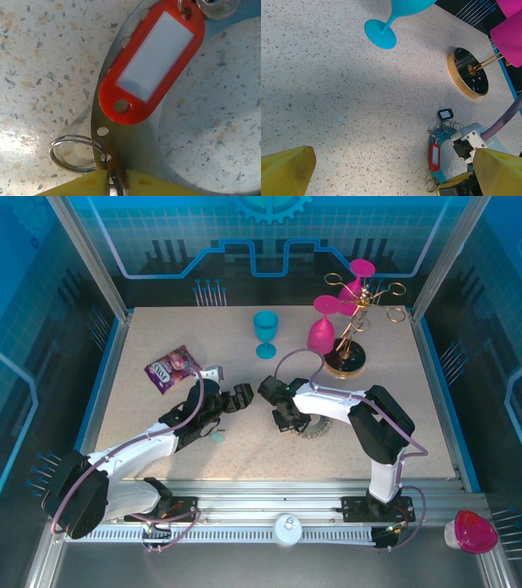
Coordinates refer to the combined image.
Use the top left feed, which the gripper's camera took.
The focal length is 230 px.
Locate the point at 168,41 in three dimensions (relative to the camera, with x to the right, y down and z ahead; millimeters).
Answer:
(13, -20, 81)

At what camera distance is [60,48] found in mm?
83

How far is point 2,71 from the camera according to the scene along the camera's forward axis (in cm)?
8.2

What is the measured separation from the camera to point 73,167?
0.10 m

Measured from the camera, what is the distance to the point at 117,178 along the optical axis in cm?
9.8

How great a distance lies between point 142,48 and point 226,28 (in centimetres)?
3.7

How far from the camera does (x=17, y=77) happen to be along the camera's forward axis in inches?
3.27

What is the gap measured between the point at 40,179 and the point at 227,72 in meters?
0.09

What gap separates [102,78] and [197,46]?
0.04 m

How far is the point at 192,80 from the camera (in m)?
0.10

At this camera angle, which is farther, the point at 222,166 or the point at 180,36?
the point at 222,166

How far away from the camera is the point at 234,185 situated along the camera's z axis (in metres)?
0.12

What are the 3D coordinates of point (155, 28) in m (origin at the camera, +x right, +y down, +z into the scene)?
(0.009, -0.024, 0.079)

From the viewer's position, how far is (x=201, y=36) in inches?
3.26

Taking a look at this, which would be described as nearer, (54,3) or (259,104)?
(54,3)

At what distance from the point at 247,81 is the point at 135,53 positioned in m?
0.05

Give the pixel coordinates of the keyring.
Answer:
[123,151]
